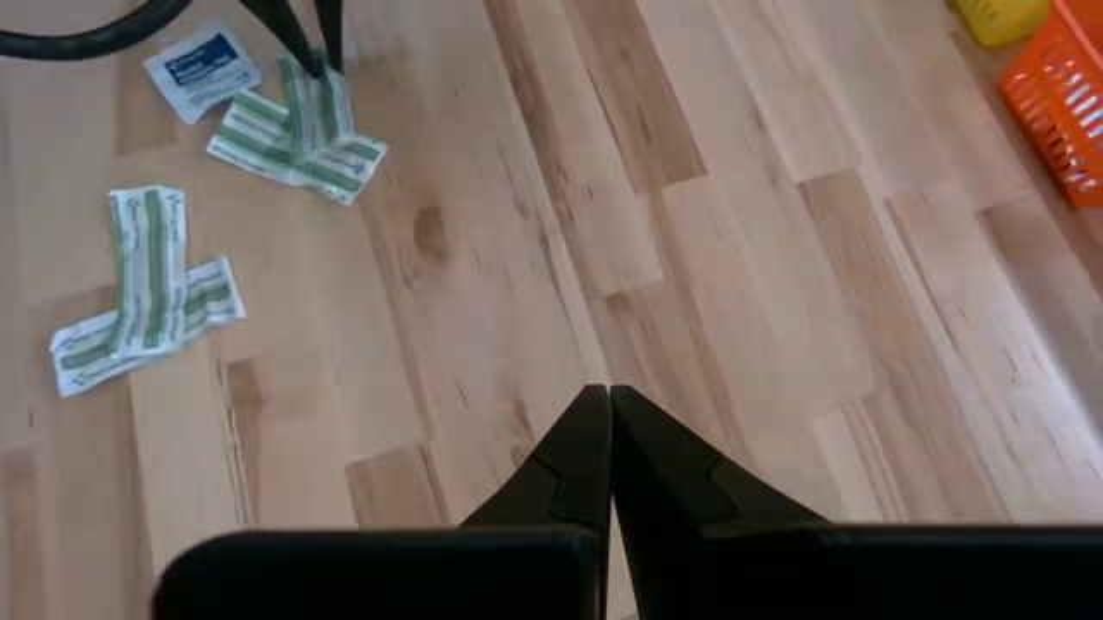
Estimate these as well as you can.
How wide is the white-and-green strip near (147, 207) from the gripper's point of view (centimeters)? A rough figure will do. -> 3
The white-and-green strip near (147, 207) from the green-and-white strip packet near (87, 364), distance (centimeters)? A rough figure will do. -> 8
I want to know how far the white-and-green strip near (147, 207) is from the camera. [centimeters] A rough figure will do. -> 29
